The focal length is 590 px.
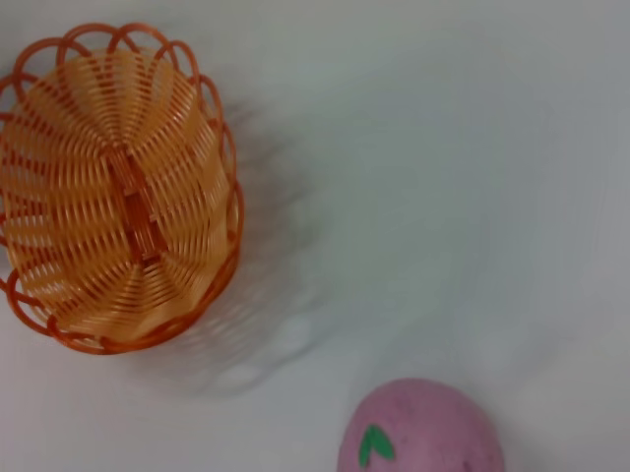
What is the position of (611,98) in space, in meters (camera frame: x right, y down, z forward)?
(0.155, -0.074, 0.322)

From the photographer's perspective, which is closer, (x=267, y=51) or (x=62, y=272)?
(x=62, y=272)

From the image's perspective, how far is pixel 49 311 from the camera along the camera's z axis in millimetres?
270

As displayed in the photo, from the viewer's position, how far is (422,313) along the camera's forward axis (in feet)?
0.928

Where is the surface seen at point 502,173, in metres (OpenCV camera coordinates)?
(0.094, -0.033, 0.310)

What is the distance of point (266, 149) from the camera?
33.0 cm

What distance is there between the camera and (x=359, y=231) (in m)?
0.304

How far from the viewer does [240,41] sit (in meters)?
0.364

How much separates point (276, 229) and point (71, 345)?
0.365 feet

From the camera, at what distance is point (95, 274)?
292mm

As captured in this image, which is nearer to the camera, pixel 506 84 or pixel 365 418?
pixel 365 418

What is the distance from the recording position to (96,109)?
1.084ft

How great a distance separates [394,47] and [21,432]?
0.281m

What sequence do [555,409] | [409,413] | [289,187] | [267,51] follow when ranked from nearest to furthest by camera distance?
[409,413] → [555,409] → [289,187] → [267,51]

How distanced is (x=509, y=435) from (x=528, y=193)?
11.9 cm

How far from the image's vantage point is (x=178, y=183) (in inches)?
12.26

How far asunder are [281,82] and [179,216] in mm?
104

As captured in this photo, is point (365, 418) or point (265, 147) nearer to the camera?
point (365, 418)

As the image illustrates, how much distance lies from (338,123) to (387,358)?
0.441ft

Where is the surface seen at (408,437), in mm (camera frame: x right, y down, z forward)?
(31, 72, 214)

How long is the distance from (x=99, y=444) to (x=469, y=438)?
0.165 metres

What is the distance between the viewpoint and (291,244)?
11.99 inches

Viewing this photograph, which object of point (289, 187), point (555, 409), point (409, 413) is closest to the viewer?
point (409, 413)
